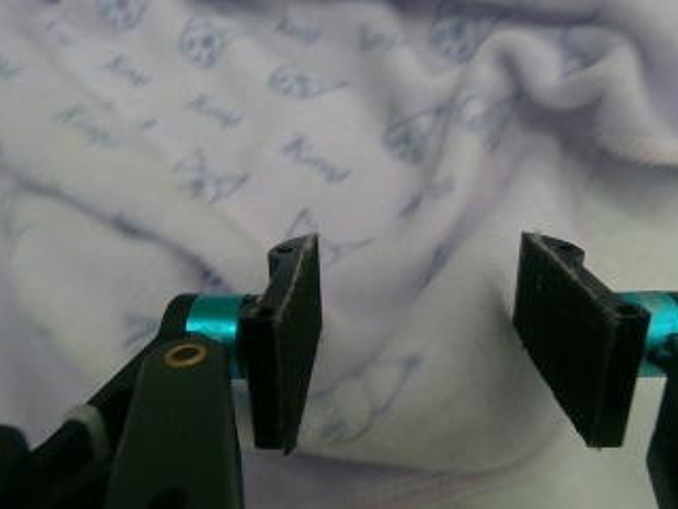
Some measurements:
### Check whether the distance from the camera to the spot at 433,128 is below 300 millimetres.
Yes.

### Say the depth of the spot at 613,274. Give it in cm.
About 13.0 centimetres.

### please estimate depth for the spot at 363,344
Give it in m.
About 0.105 metres.

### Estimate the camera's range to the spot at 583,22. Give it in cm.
About 15.4 centimetres.

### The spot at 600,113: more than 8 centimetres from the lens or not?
Yes.

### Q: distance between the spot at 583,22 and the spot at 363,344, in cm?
About 13.8 centimetres.

